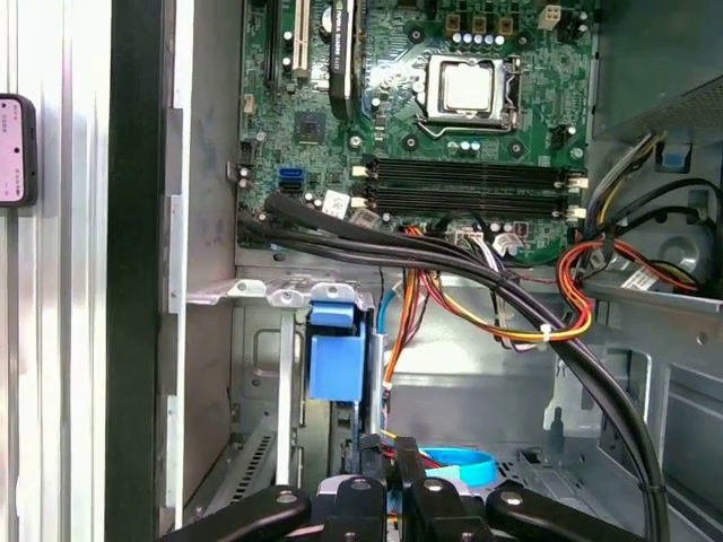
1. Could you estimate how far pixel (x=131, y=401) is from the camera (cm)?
16.3
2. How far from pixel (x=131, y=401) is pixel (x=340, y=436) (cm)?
8.2
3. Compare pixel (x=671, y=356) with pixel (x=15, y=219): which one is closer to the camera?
pixel (x=671, y=356)
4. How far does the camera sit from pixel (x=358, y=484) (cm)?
11.2
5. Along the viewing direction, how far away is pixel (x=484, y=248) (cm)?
28.2
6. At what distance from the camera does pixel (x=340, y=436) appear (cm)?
18.6
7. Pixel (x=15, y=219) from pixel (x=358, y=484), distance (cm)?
35.5
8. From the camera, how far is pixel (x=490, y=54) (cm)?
31.1
